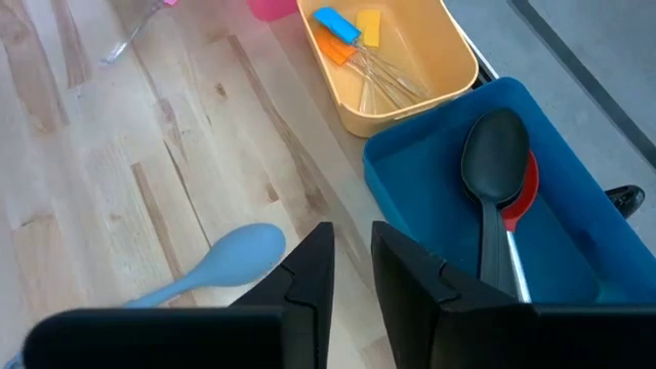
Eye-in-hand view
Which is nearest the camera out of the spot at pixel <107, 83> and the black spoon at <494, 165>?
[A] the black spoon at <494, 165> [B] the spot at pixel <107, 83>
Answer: A
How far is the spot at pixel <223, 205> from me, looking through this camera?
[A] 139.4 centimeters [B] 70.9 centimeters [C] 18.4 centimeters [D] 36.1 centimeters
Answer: D
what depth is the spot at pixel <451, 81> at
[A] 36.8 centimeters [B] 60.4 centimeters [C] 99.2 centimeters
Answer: A
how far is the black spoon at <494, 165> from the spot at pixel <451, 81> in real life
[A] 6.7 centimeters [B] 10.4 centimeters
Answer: B
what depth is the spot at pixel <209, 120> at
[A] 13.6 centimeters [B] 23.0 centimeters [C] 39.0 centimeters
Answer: C
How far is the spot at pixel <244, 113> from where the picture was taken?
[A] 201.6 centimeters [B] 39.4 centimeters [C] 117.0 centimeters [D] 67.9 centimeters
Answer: B
